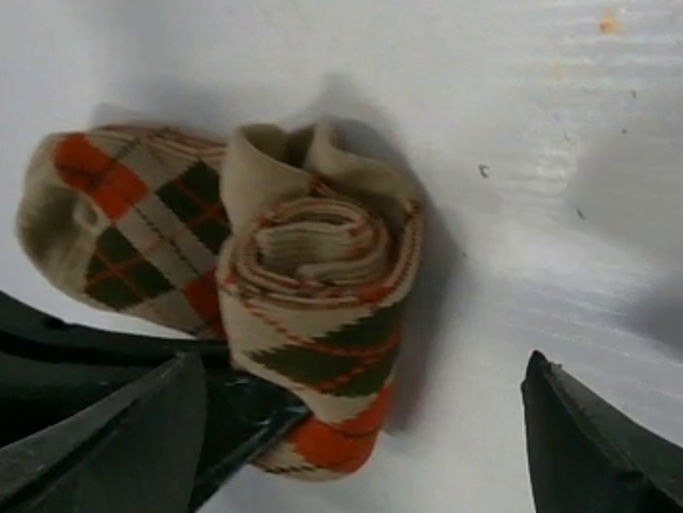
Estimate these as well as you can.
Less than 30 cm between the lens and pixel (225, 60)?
yes
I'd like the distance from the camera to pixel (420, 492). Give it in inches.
approx. 9.0 in
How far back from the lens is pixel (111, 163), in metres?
approx. 0.250 m
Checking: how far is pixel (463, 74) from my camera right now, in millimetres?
approx. 165 mm
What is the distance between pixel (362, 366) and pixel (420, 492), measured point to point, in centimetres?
approx. 6.7 cm
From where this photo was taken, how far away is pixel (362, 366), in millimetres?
approx. 184 mm
